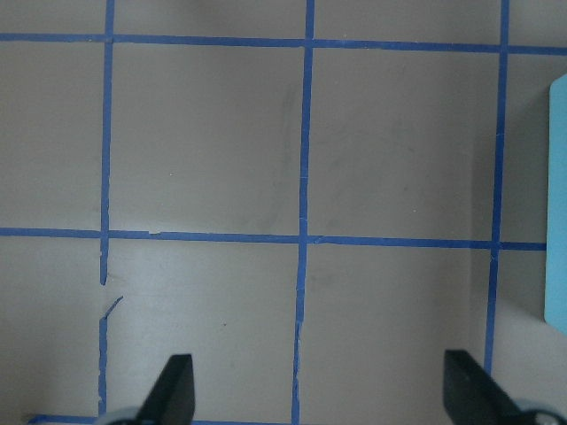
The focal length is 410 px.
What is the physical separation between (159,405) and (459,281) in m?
0.47

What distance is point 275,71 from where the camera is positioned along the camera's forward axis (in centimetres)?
50.2

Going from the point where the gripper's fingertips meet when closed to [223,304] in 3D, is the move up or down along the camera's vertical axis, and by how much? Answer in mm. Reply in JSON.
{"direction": "down", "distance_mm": 57}

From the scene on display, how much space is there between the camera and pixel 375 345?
515 millimetres

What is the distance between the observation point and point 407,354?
0.52m

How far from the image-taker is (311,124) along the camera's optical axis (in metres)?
0.51

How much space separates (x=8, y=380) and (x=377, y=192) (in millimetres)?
525

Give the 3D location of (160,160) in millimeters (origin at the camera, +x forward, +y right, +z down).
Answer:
(508, -153, -64)

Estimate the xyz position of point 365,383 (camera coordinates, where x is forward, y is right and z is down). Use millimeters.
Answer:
(517, 100, 215)

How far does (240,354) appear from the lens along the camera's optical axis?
1.696ft

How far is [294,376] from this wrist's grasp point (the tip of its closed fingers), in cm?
38.7

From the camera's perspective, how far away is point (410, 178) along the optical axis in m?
0.51

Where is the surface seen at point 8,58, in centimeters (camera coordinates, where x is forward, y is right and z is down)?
(50.4, -34.1, -19.0)

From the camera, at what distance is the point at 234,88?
50.3 centimetres

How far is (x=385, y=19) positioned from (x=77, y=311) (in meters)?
0.53

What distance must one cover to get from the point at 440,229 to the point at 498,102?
17.0cm

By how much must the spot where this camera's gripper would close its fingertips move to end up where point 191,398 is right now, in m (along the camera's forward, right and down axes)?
(-0.016, -0.044, 0.008)

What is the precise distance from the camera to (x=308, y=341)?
516mm

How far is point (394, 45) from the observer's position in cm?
50.0

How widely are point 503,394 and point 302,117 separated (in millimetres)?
427

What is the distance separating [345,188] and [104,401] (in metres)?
0.41

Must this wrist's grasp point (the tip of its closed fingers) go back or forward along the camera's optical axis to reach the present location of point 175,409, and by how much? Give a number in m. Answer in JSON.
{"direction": "back", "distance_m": 0.037}
